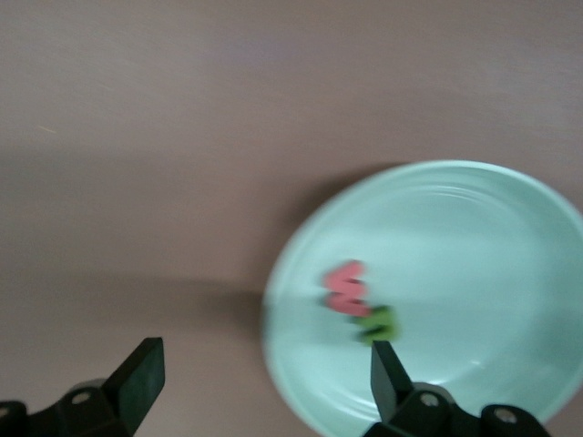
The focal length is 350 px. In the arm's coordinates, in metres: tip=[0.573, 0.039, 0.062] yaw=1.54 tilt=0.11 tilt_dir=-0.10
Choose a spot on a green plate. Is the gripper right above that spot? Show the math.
Green plate: at (474, 272)
Spot straight below the gripper: (274, 306)
Error right in the picture ≈ 0.126 m
Error up in the picture ≈ 0.011 m
Picture right, in the arm's axes = (cos(yaw), sin(yaw)) = (cos(1.54), sin(1.54)) = (0.031, 1.000)
Picture up, in the arm's axes = (-sin(yaw), cos(yaw)) = (-1.000, 0.031)
Move = error right × picture right + error up × picture up = 0.126 × (0.031, 1.000) + 0.011 × (-1.000, 0.031) = (-0.007, 0.126) m
Goal = tip + move = (0.573, 0.039) + (-0.007, 0.126) = (0.566, 0.165) m
Length of the move = √((-0.007)² + 0.126²) = 0.126 m
Lined up (within 0.02 m)? 0.126 ≥ 0.02, so no
